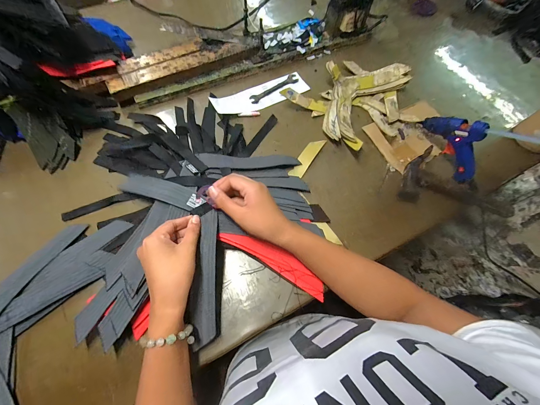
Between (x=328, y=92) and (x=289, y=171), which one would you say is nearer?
(x=289, y=171)

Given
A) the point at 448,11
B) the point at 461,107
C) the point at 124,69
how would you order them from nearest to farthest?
the point at 124,69, the point at 461,107, the point at 448,11

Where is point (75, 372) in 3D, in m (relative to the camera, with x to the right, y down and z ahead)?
(-0.260, 0.226, 0.314)

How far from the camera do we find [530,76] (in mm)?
558

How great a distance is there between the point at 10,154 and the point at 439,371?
69.9 cm

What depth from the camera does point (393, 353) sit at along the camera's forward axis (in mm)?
205

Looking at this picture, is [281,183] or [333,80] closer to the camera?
[281,183]

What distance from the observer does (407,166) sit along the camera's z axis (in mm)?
435

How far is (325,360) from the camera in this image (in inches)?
8.80

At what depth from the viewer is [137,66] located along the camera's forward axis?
474mm

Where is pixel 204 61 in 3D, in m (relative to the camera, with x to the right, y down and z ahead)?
(-0.136, -0.292, 0.486)

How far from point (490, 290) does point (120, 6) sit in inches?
44.98

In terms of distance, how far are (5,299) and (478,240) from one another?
2.739 feet

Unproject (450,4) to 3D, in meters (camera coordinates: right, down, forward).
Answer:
(0.515, -0.563, 0.669)

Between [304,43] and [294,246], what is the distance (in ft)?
1.613

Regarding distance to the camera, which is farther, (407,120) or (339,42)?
(339,42)

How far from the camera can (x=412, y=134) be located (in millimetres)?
475

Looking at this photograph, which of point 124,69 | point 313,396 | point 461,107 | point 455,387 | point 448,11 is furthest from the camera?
point 448,11

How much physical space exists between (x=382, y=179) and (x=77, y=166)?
1.848 ft

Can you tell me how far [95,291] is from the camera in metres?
0.341

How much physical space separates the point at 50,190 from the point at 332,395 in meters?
0.521

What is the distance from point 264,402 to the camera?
0.207m

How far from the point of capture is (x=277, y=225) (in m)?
0.312
